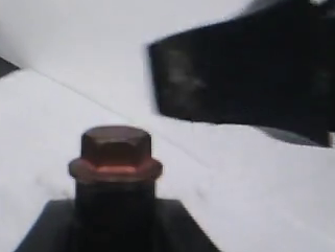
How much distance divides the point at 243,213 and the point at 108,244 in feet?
1.848

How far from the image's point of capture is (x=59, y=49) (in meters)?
0.739

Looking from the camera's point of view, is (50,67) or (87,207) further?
(50,67)

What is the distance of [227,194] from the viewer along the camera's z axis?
0.674 meters

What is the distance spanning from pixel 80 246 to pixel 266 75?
0.281 feet

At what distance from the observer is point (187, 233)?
10.0cm

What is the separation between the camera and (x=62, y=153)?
0.615m

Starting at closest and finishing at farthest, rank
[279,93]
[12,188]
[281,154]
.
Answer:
[279,93], [12,188], [281,154]

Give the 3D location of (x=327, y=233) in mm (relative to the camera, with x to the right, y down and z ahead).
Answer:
(196, 132, 681)

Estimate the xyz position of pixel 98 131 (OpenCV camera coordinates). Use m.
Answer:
(-0.015, 0.001, 0.110)

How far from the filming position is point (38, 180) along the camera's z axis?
0.554 metres

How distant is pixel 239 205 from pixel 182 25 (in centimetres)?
23.6

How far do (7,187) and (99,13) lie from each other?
0.934 feet

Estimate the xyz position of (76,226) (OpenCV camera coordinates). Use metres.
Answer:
(-0.019, 0.021, 0.107)

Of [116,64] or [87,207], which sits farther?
[116,64]

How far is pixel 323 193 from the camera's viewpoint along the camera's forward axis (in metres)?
0.663

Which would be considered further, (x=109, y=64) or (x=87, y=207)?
(x=109, y=64)

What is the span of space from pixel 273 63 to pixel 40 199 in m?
0.413

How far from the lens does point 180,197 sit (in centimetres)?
62.7

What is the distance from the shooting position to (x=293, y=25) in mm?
159

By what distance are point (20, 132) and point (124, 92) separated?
0.551ft

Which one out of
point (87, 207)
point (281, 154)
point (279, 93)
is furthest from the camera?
point (281, 154)

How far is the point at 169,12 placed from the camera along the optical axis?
0.653m
